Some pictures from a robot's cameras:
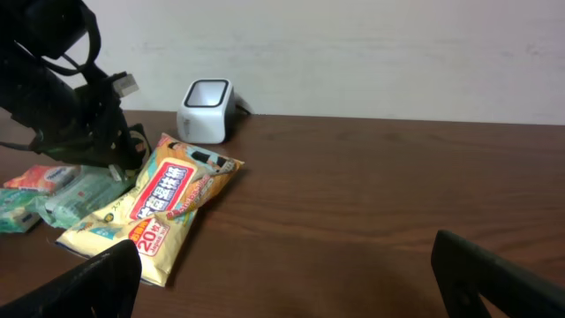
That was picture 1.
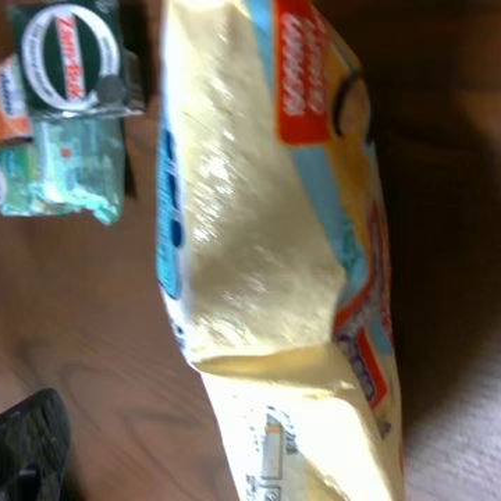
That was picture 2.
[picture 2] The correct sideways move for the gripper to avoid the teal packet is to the right.
